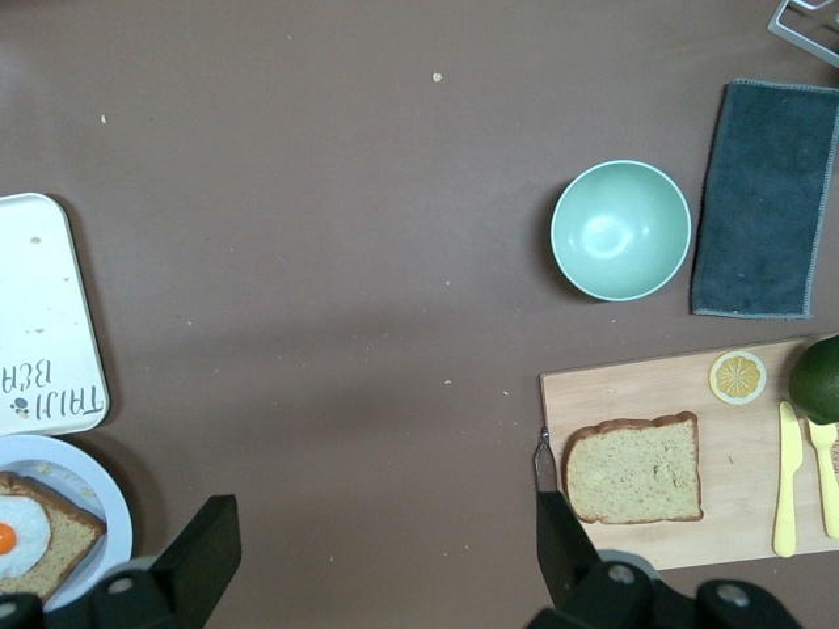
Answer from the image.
Grasp planning: width of the lemon slice, in cm?
6.0 cm
